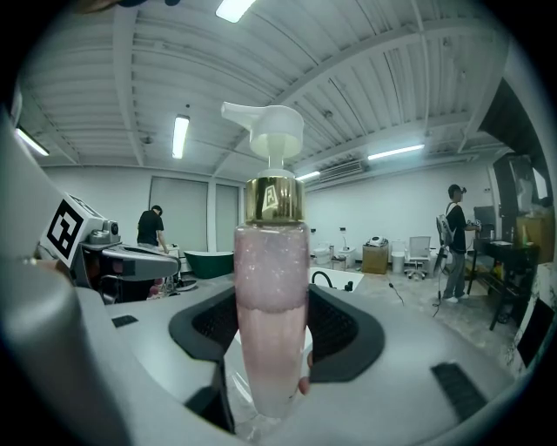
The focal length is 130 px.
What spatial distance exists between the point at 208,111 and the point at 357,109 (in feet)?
7.632

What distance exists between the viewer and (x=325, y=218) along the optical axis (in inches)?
177.63

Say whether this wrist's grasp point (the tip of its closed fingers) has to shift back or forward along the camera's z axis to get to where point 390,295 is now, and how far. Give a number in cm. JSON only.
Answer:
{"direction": "forward", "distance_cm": 151.0}

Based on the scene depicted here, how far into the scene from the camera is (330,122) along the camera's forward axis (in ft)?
6.269

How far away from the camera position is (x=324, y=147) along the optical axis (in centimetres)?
270.6

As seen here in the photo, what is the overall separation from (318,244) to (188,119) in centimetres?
489.2

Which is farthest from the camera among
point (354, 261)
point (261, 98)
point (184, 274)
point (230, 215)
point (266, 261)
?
point (230, 215)

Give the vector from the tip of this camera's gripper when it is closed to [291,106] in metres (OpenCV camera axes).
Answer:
(0.206, -1.774, 1.504)

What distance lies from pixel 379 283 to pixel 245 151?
13.250 ft

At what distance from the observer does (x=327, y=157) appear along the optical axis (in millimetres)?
2773

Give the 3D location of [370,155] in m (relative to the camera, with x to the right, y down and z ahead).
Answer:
(1.921, -1.375, 2.268)

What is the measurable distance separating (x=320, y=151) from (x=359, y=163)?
3.598 ft

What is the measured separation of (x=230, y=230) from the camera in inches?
164.64

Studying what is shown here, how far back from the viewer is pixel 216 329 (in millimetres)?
68

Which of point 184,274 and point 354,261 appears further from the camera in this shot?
point 354,261

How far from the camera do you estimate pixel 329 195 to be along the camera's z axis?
4411 mm

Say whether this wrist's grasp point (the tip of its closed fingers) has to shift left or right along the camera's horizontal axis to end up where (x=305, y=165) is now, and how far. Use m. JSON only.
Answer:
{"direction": "right", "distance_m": 0.714}

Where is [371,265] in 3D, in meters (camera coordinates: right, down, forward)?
(2.258, 1.082, 2.743)

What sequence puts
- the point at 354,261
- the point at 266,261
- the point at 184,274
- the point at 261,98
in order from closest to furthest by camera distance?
the point at 266,261 < the point at 261,98 < the point at 184,274 < the point at 354,261

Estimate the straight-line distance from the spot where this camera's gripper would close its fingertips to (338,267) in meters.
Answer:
3.764

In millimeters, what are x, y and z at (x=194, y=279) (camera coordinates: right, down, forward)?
(-2090, 1445, 2789)

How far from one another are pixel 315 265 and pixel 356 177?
9.609 feet

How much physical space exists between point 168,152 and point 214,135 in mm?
1335

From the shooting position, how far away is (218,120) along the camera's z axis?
5.775 feet

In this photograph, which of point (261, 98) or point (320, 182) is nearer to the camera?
point (261, 98)

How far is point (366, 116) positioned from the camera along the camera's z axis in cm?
161.5

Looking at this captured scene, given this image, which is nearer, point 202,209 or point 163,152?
point 163,152
